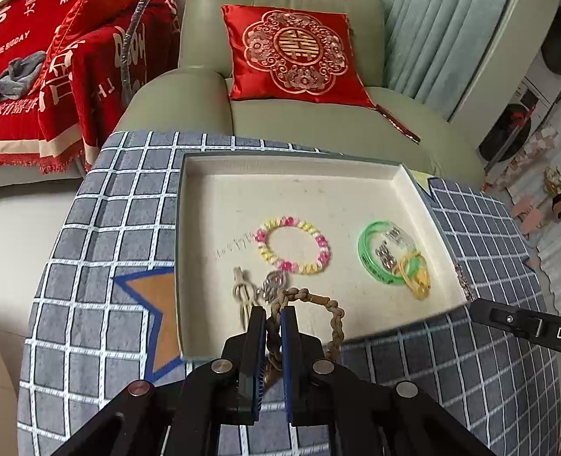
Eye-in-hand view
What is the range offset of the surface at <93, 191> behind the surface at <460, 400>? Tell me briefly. 0.060 m farther.
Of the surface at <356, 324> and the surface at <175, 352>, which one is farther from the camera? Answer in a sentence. The surface at <356, 324> is farther.
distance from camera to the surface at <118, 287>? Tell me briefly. Around 0.207 m.
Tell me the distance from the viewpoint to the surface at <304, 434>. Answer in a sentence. Its depth is about 0.165 m.
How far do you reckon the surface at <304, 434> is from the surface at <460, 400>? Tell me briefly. About 0.182 m.
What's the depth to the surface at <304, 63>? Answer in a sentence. The camera is 0.641 m from the surface at <304, 63>.
